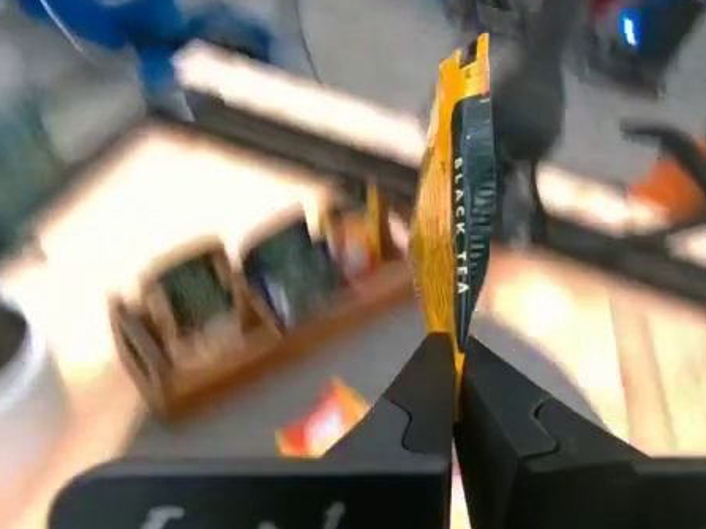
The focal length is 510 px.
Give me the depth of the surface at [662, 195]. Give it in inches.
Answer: About 74.2 inches from the camera.
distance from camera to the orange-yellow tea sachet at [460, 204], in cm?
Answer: Roughly 9.8 centimetres.
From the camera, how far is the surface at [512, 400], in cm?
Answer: Depth: 7.2 centimetres.
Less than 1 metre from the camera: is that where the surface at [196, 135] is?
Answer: yes
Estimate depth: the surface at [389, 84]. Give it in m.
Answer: Looks like 2.699 metres.
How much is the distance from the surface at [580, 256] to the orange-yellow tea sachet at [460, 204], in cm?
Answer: I get 50.0 centimetres.
